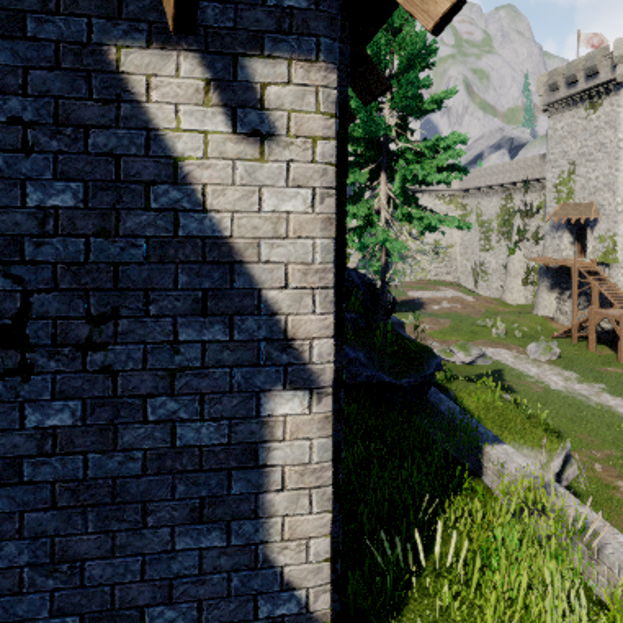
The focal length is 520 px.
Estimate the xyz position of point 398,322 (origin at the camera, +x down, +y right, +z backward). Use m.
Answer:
(0.24, 2.64, -15.98)

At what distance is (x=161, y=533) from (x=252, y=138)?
9.50ft

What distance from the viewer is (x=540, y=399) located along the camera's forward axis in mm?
28604

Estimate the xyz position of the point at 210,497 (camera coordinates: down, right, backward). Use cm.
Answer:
(130, -72, -405)

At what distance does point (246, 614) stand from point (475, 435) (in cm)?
768

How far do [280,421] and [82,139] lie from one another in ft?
8.00

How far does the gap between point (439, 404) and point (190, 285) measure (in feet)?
31.3

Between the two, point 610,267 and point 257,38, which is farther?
point 610,267

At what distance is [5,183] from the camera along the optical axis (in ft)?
11.3

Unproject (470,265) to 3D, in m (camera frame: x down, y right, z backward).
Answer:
(-6.60, 21.70, -70.64)

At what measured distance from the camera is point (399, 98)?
515 inches

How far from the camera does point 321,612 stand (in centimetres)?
435

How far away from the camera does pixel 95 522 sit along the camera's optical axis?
3941 millimetres

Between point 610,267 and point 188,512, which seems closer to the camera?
point 188,512

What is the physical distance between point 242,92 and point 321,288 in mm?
1543

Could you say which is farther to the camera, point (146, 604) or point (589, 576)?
point (589, 576)

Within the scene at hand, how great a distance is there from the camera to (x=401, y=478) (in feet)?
29.6

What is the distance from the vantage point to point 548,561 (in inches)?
258

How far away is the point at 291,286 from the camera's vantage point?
388 cm

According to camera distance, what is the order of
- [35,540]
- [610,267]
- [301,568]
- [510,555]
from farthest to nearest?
[610,267], [510,555], [301,568], [35,540]

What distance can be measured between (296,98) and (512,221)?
201ft

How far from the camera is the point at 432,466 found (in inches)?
353

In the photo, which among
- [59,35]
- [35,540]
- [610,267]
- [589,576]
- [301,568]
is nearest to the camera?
[59,35]
